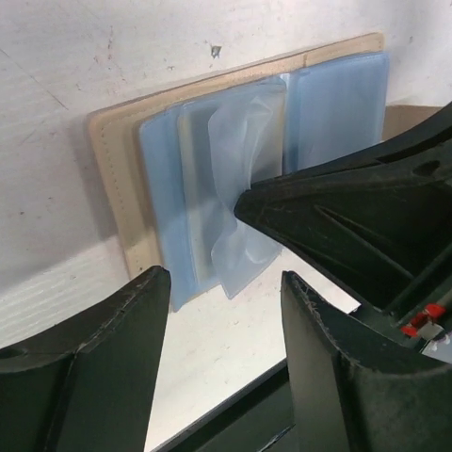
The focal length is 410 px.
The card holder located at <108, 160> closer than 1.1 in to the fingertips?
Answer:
No
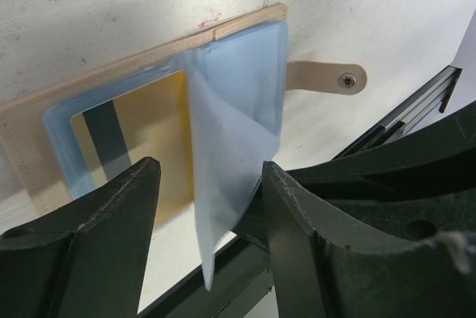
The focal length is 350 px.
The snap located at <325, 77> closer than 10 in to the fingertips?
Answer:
Yes
